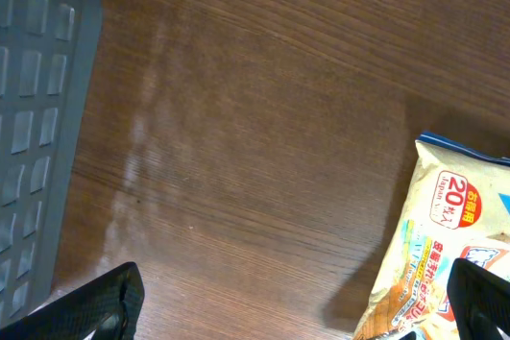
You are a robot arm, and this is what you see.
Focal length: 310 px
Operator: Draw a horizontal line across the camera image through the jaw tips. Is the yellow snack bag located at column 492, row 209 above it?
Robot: Yes.
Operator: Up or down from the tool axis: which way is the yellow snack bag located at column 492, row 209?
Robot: Move down.
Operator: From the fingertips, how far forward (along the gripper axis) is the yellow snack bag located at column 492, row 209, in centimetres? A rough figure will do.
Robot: Approx. 11 centimetres.
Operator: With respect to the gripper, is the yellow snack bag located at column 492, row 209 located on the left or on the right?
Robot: Hmm, right.
